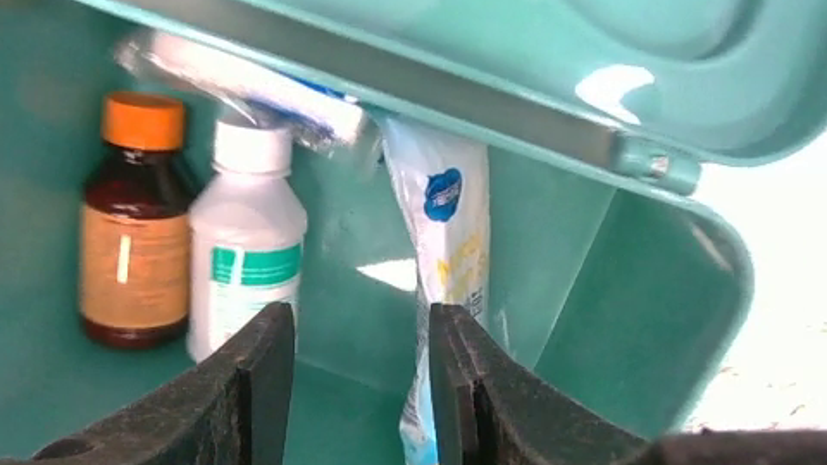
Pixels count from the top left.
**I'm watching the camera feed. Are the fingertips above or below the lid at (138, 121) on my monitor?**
Below.

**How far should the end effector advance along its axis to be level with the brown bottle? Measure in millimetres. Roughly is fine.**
Approximately 84 mm.

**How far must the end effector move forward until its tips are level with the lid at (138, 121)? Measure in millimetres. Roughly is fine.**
Approximately 115 mm.

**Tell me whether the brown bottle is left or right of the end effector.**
Left.

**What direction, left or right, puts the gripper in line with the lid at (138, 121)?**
Left.

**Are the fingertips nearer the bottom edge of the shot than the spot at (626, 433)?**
No.

